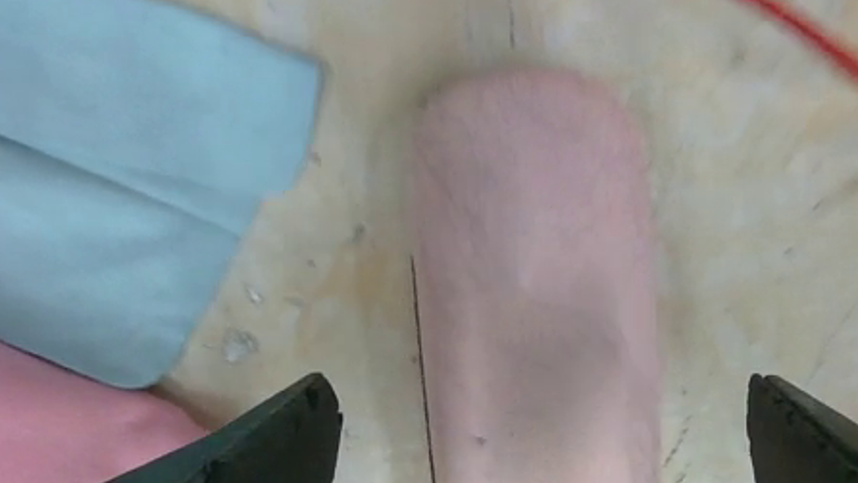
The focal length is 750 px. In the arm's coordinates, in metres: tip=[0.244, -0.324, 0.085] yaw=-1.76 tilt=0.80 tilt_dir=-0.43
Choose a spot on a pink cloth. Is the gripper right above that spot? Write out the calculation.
Pink cloth: pixel (18, 433)
Spot straight below the gripper: (515, 368)
Error right in the image: about -0.114 m
Error up in the image: about -0.014 m
Image right, in the arm's axes = (cos(yaw), sin(yaw)) = (cos(-1.76), sin(-1.76)) = (-0.188, -0.982)
Image up, in the arm's axes = (-sin(yaw), cos(yaw)) = (0.982, -0.188)
Move = error right * image right + error up * image up = -0.114 * (-0.188, -0.982) + (-0.014) * (0.982, -0.188) = (0.008, 0.115) m
Goal = tip + move = (0.244, -0.324) + (0.008, 0.115) = (0.252, -0.209) m
Distance to move = sqrt(0.008^2 + 0.115^2) = 0.115 m
Lined up (within 0.02 m)? 0.115 >= 0.02, so no
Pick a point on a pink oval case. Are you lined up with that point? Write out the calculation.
Pink oval case: pixel (535, 283)
Spot straight below the gripper: (515, 368)
Error right in the image: about 0.005 m
Error up in the image: about 0.020 m
Image right, in the arm's axes = (cos(yaw), sin(yaw)) = (cos(-1.76), sin(-1.76)) = (-0.188, -0.982)
Image up, in the arm's axes = (-sin(yaw), cos(yaw)) = (0.982, -0.188)
Move = error right * image right + error up * image up = 0.005 * (-0.188, -0.982) + 0.020 * (0.982, -0.188) = (0.019, -0.009) m
Goal = tip + move = (0.244, -0.324) + (0.019, -0.009) = (0.263, -0.333) m
Distance to move = sqrt(0.019^2 + (-0.009)^2) = 0.021 m
Lined up (within 0.02 m)? 0.021 >= 0.02, so no
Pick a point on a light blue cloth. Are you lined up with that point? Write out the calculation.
Light blue cloth: pixel (108, 133)
Spot straight below the gripper: (515, 368)
Error right in the image: about -0.096 m
Error up in the image: about 0.058 m
Image right, in the arm's axes = (cos(yaw), sin(yaw)) = (cos(-1.76), sin(-1.76)) = (-0.188, -0.982)
Image up, in the arm's axes = (-sin(yaw), cos(yaw)) = (0.982, -0.188)
Move = error right * image right + error up * image up = -0.096 * (-0.188, -0.982) + 0.058 * (0.982, -0.188) = (0.075, 0.083) m
Goal = tip + move = (0.244, -0.324) + (0.075, 0.083) = (0.319, -0.241) m
Distance to move = sqrt(0.075^2 + 0.083^2) = 0.112 m
Lined up (within 0.02 m)? 0.112 >= 0.02, so no
